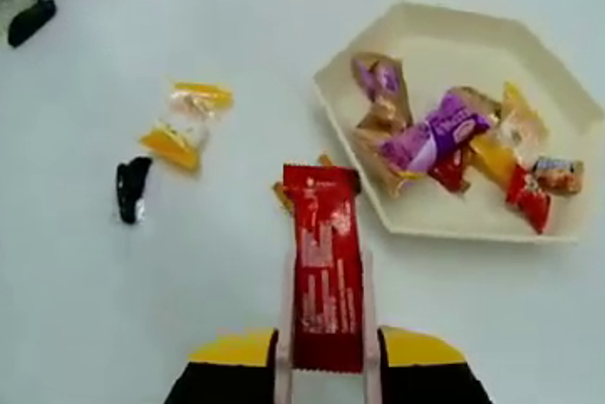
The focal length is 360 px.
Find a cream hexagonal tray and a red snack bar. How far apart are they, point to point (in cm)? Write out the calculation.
Cream hexagonal tray: pixel (448, 47), depth ≈ 27.9 cm
Red snack bar: pixel (329, 287), depth ≈ 12.1 cm
Gap in the image plane ≈ 17.5 cm
Depth gap = 27.9 - 12.1 = 15.8 cm
Straight-line distance = sqrt(gap in the image plane^2 + depth gap^2) = sqrt(17.5^2 + 15.8^2) = 23.6 cm
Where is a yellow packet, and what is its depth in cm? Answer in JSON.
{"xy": [176, 136], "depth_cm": 22.8}
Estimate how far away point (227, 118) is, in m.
0.257
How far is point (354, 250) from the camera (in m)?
0.130
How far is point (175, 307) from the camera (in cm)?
18.9
